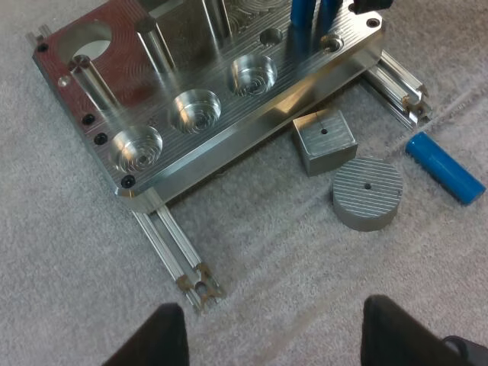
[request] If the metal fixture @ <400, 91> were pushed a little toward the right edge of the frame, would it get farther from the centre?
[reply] yes
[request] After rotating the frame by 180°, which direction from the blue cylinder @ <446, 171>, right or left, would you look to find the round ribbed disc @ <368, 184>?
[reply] right
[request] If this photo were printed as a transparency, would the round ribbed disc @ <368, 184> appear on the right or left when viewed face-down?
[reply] left
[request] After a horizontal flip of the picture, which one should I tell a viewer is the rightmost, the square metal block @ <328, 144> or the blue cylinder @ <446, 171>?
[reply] the square metal block
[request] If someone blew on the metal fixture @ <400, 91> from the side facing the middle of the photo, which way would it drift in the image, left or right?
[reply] right
